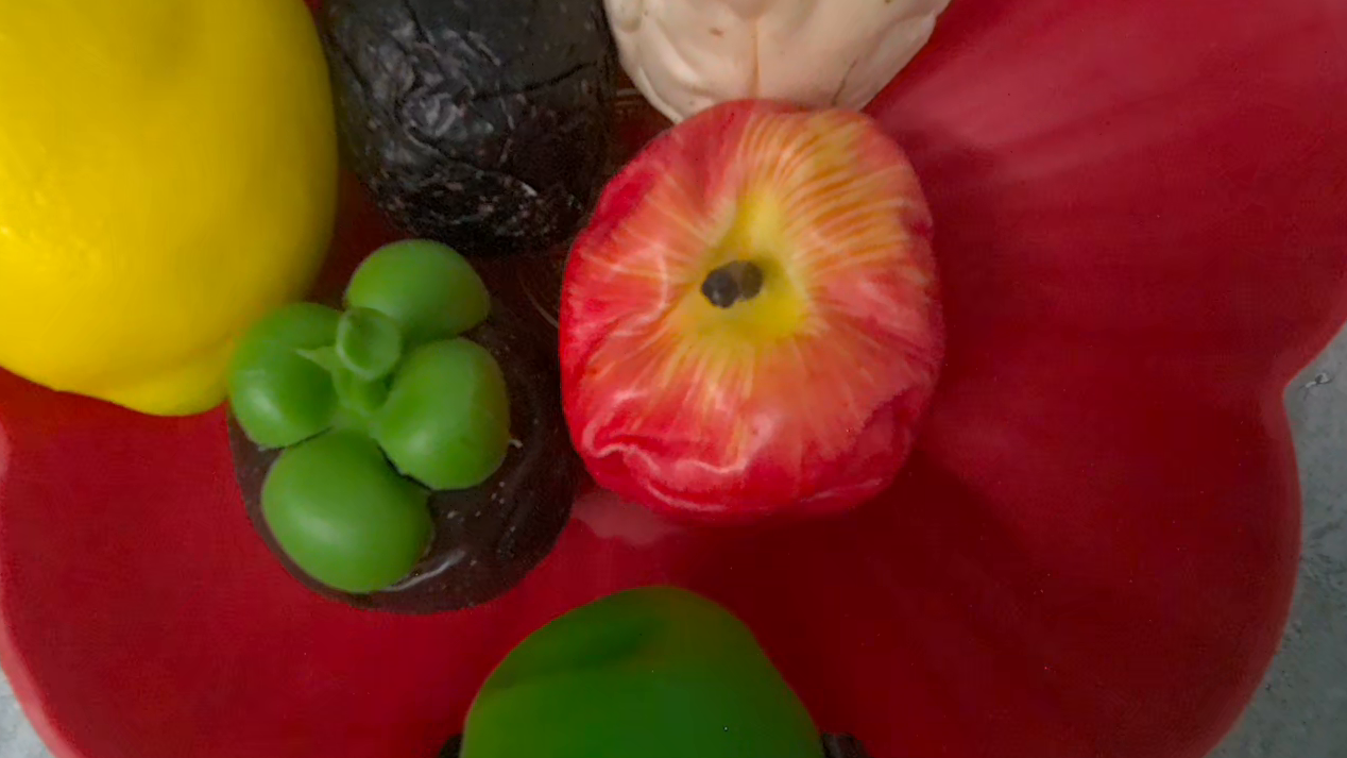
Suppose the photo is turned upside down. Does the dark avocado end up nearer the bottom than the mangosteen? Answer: Yes
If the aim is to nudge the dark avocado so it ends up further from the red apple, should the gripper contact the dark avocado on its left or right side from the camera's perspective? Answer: Right
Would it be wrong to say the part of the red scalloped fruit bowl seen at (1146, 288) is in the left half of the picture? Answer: Yes
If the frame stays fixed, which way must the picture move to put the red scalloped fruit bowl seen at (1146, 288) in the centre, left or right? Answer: Left
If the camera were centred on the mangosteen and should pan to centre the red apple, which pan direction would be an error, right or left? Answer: Left
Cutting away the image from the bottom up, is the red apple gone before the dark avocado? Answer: Yes
